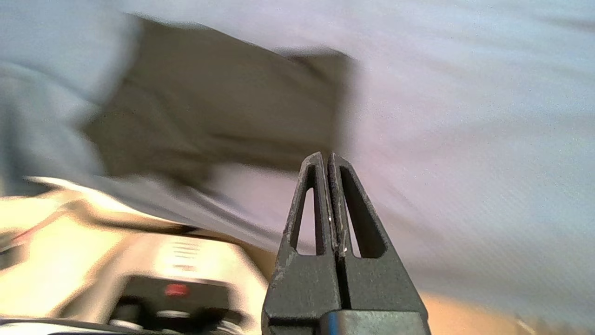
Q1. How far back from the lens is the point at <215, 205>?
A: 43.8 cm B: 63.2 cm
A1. A

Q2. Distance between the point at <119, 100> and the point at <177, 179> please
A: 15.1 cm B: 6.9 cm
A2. A

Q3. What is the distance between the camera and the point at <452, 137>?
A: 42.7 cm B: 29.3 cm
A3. A

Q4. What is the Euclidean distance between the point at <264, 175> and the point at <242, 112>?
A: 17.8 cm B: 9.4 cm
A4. B

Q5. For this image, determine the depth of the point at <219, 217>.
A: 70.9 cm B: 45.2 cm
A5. B

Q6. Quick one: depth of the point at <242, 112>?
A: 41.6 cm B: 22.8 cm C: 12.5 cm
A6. A

